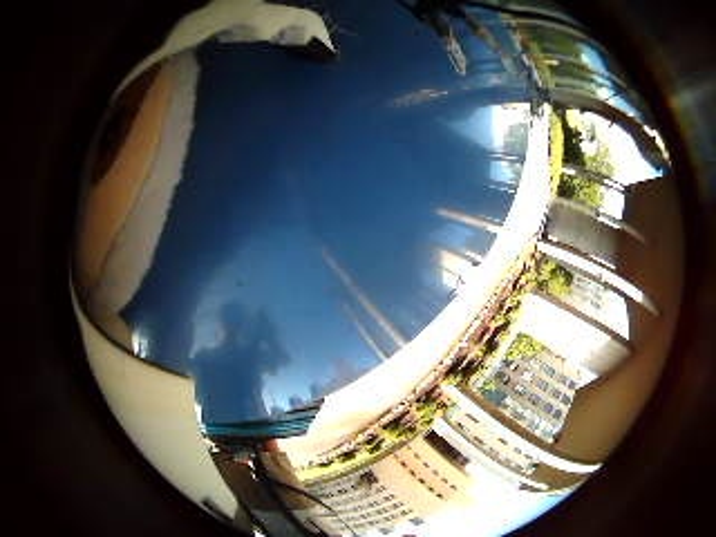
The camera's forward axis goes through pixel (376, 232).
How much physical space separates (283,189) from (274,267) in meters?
0.03

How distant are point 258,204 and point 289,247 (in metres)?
0.02

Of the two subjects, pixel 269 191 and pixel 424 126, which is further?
pixel 424 126

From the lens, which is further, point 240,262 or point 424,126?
point 424,126

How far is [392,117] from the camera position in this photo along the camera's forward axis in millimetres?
74

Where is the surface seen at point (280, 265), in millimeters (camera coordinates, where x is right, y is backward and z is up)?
(-42, -69, -8)

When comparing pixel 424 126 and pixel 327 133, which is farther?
pixel 424 126

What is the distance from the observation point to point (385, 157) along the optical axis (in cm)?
8.1

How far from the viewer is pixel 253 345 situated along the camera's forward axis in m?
0.07

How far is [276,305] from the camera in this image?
7.3cm

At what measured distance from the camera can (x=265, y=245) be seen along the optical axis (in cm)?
6.3

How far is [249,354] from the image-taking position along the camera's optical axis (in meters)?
0.07

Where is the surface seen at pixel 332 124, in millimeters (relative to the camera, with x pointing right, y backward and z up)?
(-19, -62, 54)

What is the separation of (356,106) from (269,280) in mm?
90

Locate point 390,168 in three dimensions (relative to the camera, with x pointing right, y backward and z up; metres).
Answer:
(0.008, -0.084, 0.041)

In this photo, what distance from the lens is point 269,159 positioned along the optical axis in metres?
0.05

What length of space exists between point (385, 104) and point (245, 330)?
0.14m

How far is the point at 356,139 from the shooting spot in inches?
2.77

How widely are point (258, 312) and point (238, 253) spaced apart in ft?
0.10

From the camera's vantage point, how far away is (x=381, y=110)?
6.9 centimetres

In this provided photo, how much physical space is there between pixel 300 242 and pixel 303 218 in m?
0.01
